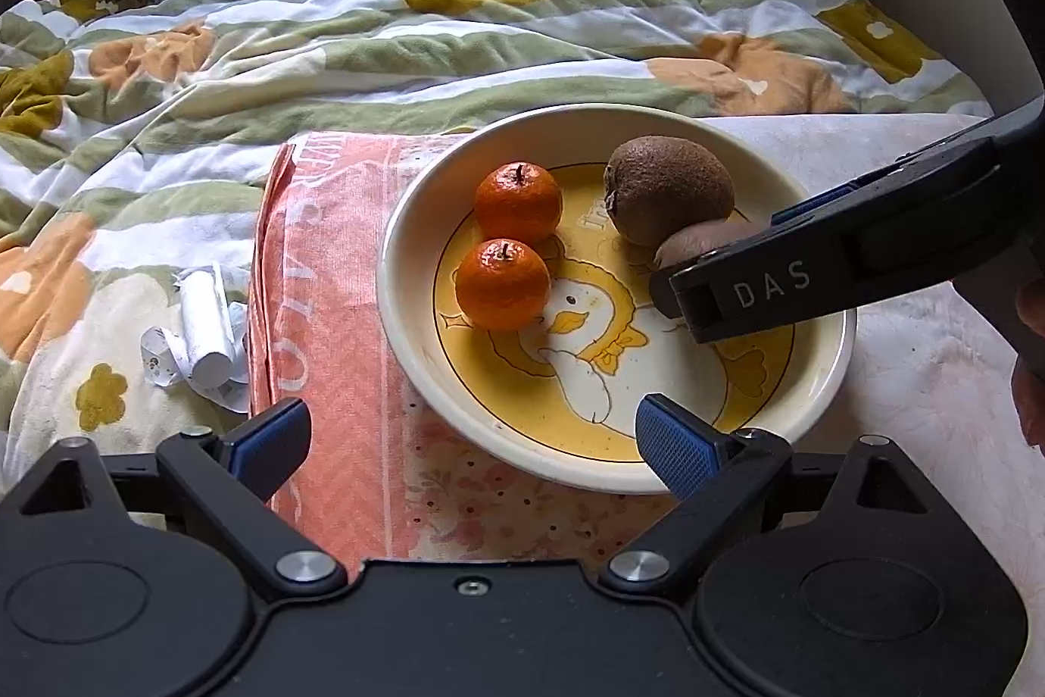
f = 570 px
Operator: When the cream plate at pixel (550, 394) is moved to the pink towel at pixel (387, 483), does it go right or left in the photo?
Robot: left
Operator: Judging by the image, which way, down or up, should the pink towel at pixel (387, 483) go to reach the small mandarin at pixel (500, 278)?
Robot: up
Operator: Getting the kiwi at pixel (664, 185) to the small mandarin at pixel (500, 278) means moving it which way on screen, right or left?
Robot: left
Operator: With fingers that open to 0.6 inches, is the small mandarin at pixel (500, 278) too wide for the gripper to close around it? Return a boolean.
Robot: True
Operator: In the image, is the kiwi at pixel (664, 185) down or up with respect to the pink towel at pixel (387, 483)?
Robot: up
